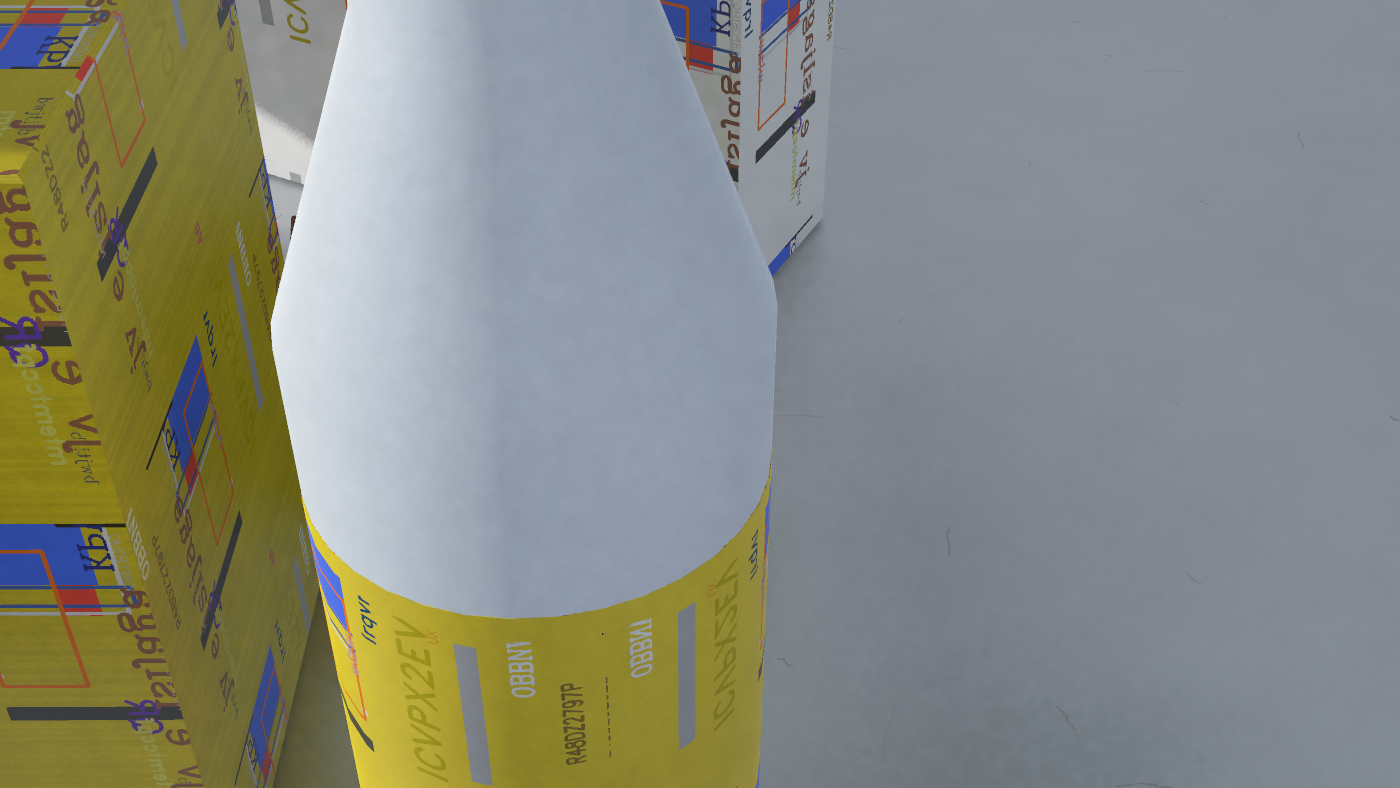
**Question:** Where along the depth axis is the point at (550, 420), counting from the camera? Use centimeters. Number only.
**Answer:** 17.3

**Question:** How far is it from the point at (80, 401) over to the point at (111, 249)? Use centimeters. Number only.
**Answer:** 2.2

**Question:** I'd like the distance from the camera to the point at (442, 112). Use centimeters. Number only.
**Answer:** 16.2

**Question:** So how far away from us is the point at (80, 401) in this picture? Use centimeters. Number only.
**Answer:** 21.5

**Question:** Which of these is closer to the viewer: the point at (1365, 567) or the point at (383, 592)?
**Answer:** point at (383, 592)

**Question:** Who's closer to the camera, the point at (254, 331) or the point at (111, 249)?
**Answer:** point at (111, 249)

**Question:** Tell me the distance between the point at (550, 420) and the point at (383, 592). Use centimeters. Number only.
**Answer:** 3.5

